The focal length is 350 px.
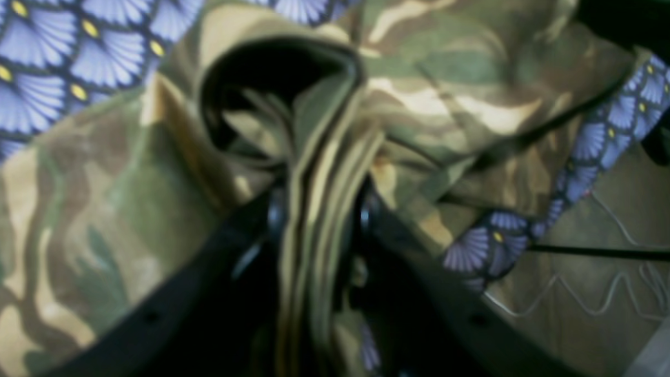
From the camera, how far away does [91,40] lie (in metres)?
0.160

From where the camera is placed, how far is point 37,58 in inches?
5.99

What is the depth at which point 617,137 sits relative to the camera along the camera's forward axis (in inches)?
10.86

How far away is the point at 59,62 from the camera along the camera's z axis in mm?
155

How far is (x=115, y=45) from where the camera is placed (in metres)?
0.163

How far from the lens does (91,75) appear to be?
0.518 ft

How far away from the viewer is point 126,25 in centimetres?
16.5

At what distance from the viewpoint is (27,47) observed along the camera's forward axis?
0.495 ft
